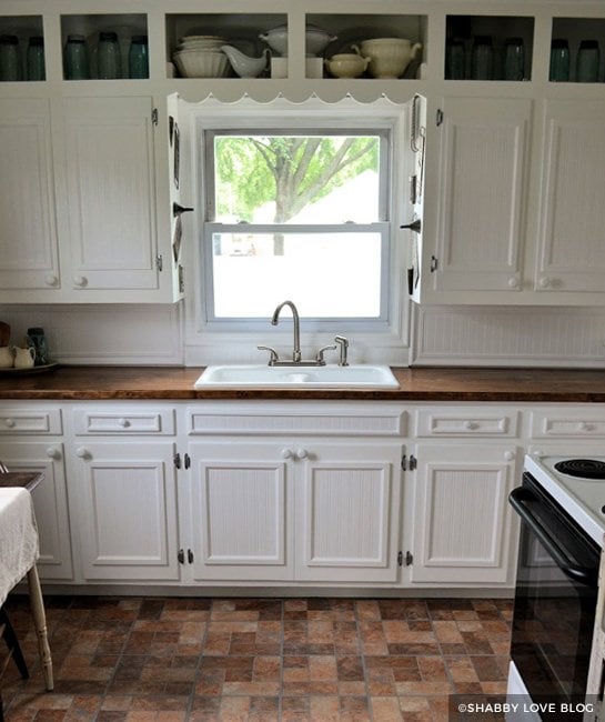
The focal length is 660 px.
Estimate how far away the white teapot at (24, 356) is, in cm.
287.3
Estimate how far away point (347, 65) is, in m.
2.68
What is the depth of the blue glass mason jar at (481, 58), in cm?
271.3
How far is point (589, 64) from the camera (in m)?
2.69
